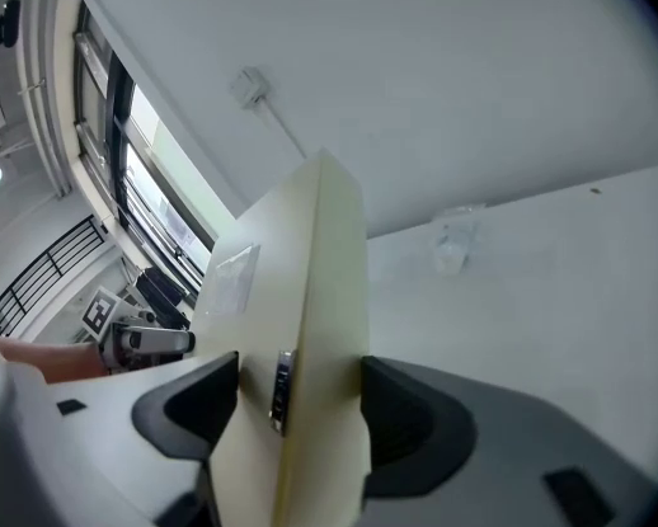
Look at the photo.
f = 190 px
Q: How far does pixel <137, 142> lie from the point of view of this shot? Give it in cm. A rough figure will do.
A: Around 95 cm.
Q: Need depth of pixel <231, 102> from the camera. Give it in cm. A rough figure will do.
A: Pixel <231, 102> sits about 39 cm away.
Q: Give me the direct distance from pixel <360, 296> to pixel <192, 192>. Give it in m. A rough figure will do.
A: I'd say 1.60 m.
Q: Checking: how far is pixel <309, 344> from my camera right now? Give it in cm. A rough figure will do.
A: Pixel <309, 344> sits about 7 cm away.
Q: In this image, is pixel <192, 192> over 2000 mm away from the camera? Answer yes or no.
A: no
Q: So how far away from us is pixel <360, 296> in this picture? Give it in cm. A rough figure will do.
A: Estimated at 10 cm.
